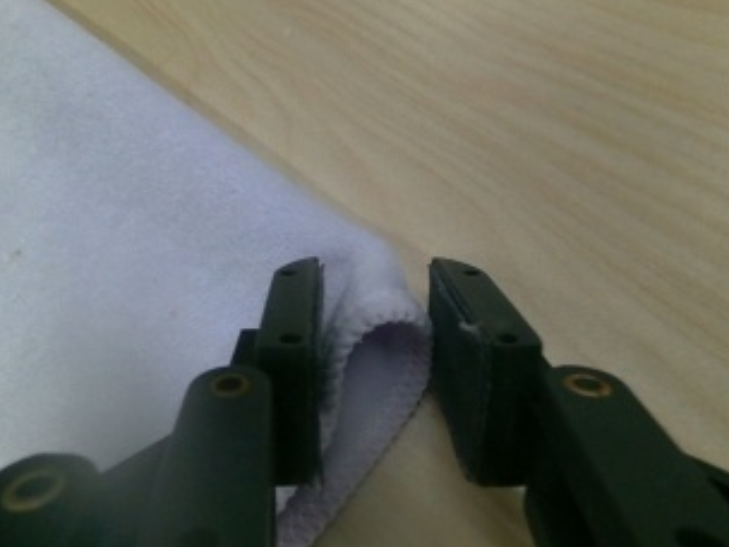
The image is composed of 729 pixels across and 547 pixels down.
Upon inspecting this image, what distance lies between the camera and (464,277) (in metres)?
0.090

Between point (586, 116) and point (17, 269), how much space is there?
0.151m

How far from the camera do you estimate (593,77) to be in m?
0.139

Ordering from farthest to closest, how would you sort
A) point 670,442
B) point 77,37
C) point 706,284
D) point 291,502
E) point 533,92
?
point 77,37 → point 533,92 → point 706,284 → point 291,502 → point 670,442

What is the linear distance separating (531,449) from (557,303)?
0.049 m

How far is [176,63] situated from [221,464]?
0.144 meters

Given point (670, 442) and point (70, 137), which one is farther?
point (70, 137)

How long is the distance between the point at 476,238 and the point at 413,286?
2.2 centimetres

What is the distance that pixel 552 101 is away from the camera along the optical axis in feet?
0.451

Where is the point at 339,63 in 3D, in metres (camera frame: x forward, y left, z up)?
(0.152, 0.008, 0.061)

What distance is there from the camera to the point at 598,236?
4.81 inches

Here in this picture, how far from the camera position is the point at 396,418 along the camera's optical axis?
0.092m

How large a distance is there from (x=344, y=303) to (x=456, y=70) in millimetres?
85

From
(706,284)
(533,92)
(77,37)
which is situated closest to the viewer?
(706,284)

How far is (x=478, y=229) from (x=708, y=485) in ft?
0.263

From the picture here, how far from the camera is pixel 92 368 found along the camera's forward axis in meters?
0.109

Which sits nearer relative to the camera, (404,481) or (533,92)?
(404,481)

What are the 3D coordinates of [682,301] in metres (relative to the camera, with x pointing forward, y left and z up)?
(0.115, -0.067, -0.006)

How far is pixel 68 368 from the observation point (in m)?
0.111

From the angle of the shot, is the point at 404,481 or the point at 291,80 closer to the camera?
the point at 404,481

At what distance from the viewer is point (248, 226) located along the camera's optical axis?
0.389 ft

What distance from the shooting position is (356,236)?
0.121m

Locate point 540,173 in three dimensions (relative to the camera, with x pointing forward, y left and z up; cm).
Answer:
(13.0, -4.3, 2.4)
